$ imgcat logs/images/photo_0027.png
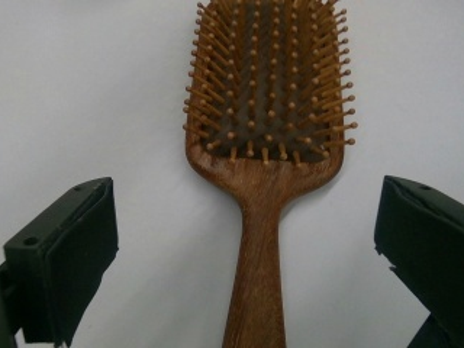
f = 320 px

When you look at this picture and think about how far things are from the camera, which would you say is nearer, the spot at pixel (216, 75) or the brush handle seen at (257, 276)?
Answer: the brush handle seen at (257, 276)
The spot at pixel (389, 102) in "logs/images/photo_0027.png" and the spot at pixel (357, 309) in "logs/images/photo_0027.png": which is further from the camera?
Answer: the spot at pixel (389, 102) in "logs/images/photo_0027.png"
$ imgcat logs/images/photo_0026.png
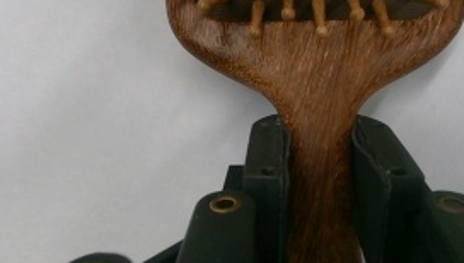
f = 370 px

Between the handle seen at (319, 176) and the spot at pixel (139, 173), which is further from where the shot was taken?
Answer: the spot at pixel (139, 173)
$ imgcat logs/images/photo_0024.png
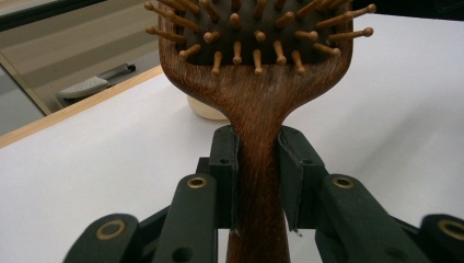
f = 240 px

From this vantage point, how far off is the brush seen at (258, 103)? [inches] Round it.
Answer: 3 inches
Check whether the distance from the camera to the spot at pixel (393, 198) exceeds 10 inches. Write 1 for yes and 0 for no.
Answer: 0
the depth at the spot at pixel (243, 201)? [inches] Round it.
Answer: 3 inches
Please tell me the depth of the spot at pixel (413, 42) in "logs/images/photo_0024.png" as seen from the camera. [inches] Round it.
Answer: 14 inches
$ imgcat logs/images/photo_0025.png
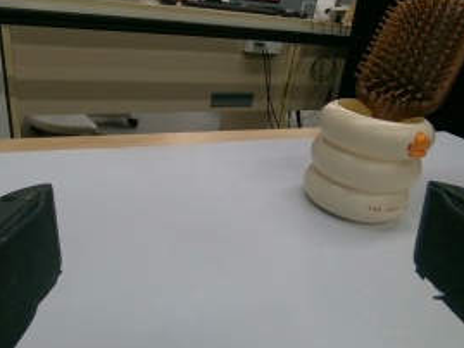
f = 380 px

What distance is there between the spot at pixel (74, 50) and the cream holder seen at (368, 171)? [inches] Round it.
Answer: 49 inches
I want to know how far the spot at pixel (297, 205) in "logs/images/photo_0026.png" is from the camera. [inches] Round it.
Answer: 3 inches
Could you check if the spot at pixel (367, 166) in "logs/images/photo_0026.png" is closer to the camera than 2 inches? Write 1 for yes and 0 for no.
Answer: 0
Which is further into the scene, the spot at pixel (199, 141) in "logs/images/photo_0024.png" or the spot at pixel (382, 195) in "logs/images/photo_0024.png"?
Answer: the spot at pixel (199, 141) in "logs/images/photo_0024.png"
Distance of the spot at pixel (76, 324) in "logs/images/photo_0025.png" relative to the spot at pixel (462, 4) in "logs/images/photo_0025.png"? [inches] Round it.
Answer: 16 inches
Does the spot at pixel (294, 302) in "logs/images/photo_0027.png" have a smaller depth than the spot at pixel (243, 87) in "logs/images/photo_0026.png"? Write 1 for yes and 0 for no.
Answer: 0
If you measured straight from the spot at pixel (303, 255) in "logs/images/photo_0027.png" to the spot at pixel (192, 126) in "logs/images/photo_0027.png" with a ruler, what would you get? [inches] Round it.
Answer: 3 inches
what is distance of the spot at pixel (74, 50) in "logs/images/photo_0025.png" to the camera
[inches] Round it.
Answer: 51 inches
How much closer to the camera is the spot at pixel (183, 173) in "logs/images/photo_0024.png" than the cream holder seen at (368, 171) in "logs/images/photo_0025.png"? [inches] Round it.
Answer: 4 inches
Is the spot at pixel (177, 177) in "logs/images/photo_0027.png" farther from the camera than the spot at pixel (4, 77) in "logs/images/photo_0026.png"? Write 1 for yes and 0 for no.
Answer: 1
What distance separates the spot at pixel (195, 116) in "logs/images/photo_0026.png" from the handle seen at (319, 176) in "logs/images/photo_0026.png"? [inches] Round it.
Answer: 2 inches
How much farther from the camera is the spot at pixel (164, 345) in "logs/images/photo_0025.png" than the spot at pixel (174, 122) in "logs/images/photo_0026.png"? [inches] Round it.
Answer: 3 inches
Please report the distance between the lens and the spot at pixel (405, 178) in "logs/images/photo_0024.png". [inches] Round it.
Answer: 8 inches
